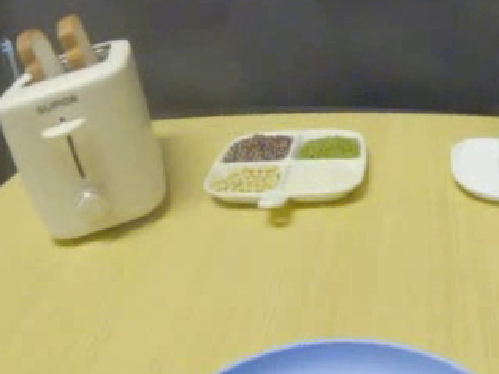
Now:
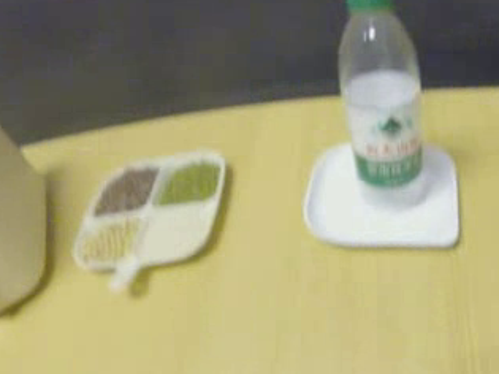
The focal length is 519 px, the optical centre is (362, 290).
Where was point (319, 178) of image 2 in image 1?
[460, 154]
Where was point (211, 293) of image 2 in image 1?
[360, 230]
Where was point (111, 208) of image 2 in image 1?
[243, 158]
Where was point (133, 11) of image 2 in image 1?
[276, 10]
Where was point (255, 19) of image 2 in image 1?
[387, 37]
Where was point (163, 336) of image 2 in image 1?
[315, 257]
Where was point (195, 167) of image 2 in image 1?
[331, 138]
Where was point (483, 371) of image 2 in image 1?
out of view
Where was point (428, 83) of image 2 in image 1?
out of view
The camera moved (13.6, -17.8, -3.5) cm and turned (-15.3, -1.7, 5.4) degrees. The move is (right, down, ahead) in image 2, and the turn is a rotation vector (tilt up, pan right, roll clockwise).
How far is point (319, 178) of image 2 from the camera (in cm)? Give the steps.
Same point in image 1: (460, 154)
Lens distortion: too large to triangulate
Depth by eye ≈ 50.1 cm
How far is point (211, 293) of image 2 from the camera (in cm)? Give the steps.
Same point in image 1: (360, 230)
Lens distortion: too large to triangulate
Depth by eye ≈ 44.3 cm
